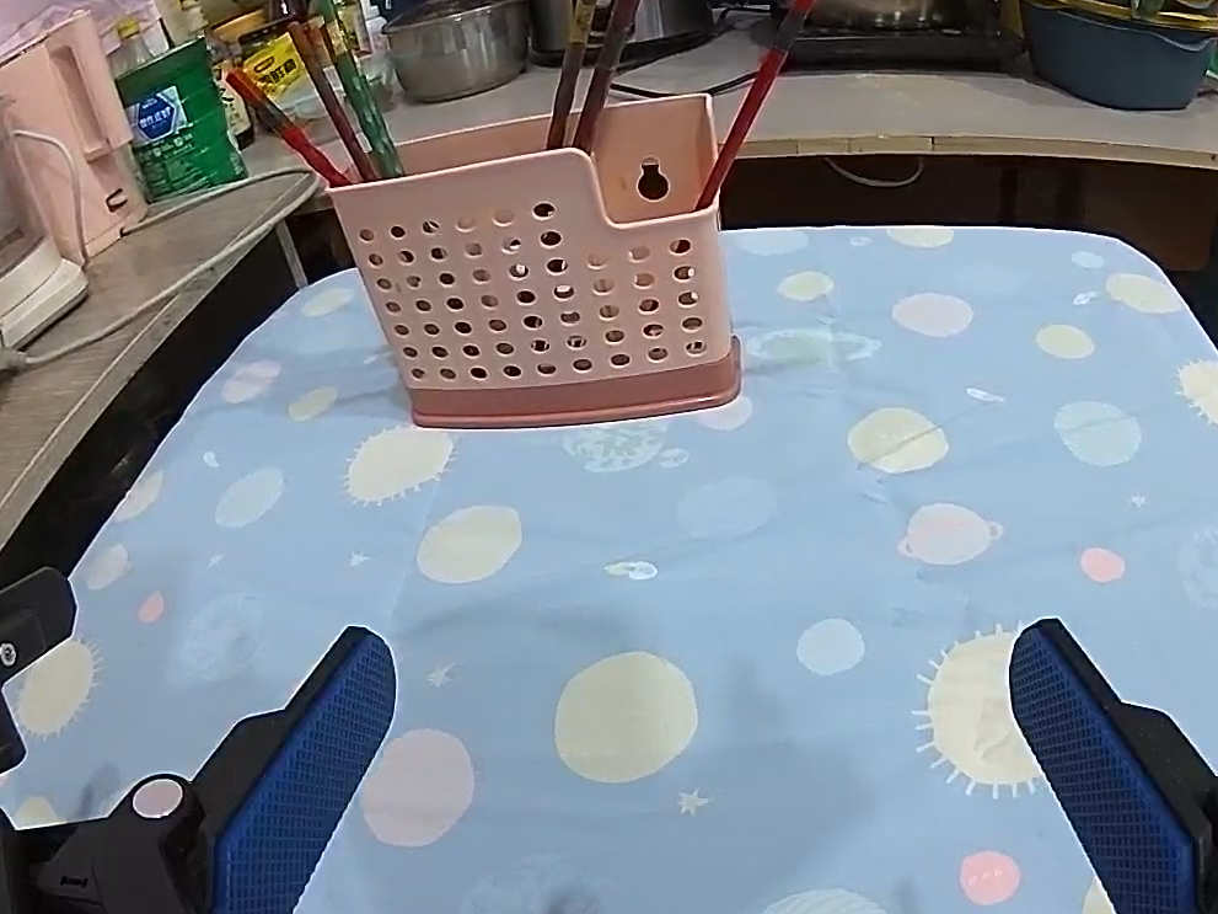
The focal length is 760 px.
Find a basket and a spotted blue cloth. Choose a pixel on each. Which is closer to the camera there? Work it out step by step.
Basket: at (537, 287), depth: about 34.8 cm
Spotted blue cloth: at (701, 881), depth: about 21.1 cm
Compare the depths: 21.1 < 34.8
Closer to the camera: spotted blue cloth
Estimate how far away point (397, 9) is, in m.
1.097
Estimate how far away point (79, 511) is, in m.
0.431
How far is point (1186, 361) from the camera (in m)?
0.374
